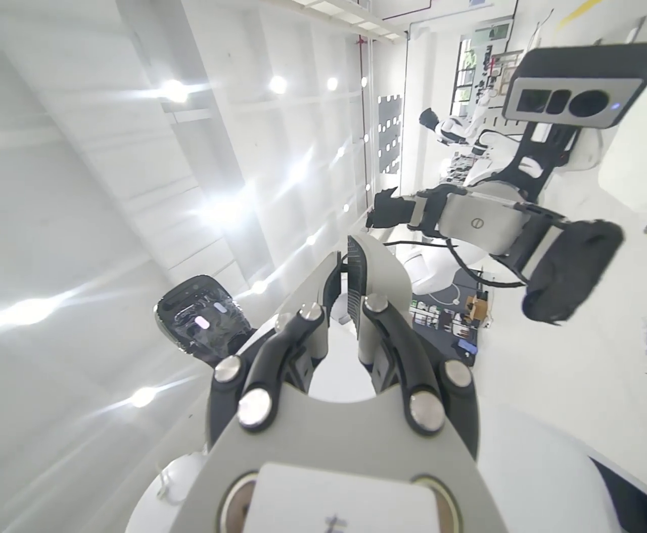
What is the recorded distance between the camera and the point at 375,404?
0.065 m

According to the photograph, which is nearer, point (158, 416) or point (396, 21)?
point (158, 416)

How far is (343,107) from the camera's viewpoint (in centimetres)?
576.6

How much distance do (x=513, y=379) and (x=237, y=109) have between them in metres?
4.415

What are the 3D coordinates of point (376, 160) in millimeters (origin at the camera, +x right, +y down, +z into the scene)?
(1072, -2852, 7232)

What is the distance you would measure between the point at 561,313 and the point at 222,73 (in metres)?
4.057

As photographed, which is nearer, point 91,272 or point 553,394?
point 553,394

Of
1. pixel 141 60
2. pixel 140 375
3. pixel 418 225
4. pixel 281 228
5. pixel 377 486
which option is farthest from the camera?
pixel 281 228

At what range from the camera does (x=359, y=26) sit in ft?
16.244

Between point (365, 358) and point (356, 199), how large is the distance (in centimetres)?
745.3

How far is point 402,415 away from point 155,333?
163.93 inches

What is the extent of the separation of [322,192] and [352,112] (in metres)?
2.450

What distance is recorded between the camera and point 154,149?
2380mm

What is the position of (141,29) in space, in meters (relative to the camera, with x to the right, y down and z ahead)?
(-2.092, -2.294, 2.330)

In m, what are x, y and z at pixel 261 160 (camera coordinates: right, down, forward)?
(-1.383, -1.515, 3.813)

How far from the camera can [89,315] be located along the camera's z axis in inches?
94.75

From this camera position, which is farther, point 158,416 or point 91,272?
point 158,416

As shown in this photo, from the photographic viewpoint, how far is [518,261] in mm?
180

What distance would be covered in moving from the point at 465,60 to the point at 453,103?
0.788 m

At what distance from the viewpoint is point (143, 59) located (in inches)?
90.40

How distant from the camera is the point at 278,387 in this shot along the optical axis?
2.69 inches

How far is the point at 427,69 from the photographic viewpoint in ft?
17.816

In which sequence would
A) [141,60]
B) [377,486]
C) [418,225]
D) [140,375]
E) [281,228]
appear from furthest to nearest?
1. [281,228]
2. [140,375]
3. [141,60]
4. [418,225]
5. [377,486]
